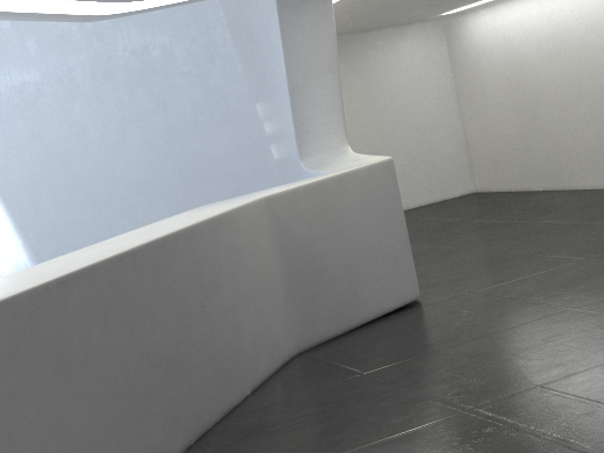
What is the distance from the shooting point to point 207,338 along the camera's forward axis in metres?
8.92

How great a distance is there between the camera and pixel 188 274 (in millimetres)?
8766

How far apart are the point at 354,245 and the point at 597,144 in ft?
29.1

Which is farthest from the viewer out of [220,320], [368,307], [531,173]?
[531,173]

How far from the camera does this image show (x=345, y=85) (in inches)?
835

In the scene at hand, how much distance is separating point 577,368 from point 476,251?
6555mm

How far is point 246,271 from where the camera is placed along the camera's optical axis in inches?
390

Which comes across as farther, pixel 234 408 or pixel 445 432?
pixel 234 408

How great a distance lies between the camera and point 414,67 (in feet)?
71.8

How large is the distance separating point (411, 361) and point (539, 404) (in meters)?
2.03

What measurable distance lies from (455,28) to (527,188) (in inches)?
148

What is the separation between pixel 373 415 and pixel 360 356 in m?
1.97

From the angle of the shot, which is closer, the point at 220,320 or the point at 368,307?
the point at 220,320

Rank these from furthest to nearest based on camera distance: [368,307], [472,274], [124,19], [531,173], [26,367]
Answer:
1. [531,173]
2. [124,19]
3. [472,274]
4. [368,307]
5. [26,367]

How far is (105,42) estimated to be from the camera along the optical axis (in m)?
18.1

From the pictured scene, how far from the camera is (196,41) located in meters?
16.7

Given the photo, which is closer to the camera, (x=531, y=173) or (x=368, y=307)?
(x=368, y=307)

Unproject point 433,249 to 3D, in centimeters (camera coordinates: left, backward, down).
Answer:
(-201, -1587, 34)

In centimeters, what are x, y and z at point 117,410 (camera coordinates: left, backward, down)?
(132, -743, 131)

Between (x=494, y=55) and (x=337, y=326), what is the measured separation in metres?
11.2

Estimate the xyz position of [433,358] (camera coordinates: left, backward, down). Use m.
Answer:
(-1.20, -9.55, 1.19)

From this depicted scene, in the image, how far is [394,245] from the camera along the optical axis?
1195cm

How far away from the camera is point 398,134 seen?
21.8 m
